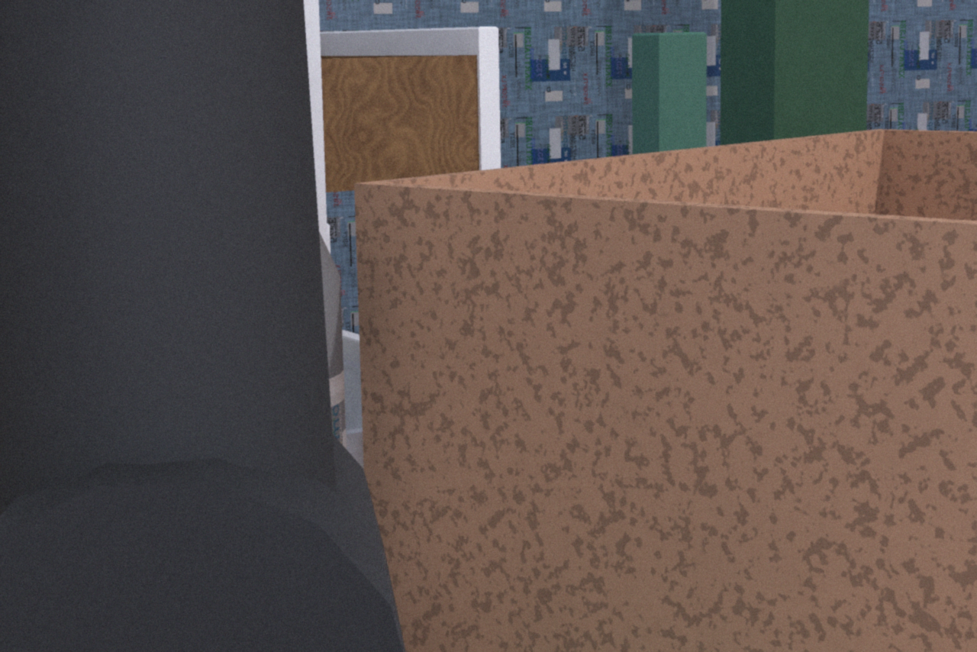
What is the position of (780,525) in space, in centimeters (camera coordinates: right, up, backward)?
(9.3, -6.4, -52.4)

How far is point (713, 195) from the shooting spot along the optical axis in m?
0.802

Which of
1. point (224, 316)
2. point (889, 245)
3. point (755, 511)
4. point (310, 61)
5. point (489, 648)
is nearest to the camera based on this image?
point (224, 316)

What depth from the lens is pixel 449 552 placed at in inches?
24.86

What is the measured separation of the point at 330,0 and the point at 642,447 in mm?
3271

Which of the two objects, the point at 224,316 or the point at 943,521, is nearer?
the point at 224,316

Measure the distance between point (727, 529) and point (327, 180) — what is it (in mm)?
342

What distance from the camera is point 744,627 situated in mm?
540

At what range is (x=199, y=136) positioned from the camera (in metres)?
0.352

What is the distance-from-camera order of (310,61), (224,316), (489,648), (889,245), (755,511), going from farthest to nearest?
(310,61), (489,648), (755,511), (889,245), (224,316)

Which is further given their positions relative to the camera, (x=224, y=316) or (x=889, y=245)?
(x=889, y=245)

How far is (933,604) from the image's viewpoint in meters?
0.491

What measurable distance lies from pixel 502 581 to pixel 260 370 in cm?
26.6

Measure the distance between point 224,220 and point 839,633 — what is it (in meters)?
0.259

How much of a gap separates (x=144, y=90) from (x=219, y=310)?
50 mm

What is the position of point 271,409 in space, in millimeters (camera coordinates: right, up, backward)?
(-49, -19, -371)

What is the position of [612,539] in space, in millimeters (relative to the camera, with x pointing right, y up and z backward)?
(43, -75, -574)

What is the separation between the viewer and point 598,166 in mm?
735

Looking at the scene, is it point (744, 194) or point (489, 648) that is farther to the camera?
point (744, 194)

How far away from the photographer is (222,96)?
354 mm

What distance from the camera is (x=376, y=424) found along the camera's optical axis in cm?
65.0

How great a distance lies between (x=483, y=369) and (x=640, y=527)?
8.6 cm

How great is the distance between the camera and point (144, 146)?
1.142 ft
